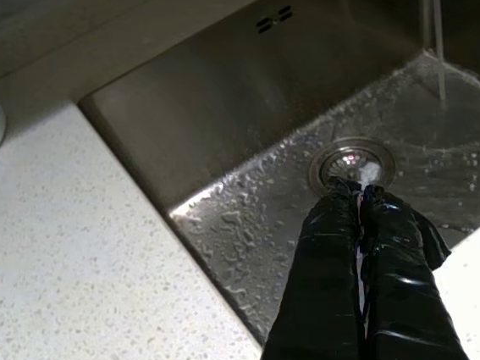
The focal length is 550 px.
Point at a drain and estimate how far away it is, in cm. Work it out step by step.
Position in the image: (355, 158)
Edge pixels: (308, 169), (393, 157)
Size in the image = √((393 - 308)² + (169 - 157)²) = 86 px
Real size ≈ 11.3 cm
Depth = focal length · real size / size in the image = 550 · 11.3 / 86 = 72.3 cm
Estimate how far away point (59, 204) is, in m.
0.465
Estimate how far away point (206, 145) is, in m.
0.696
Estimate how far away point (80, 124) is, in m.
0.520
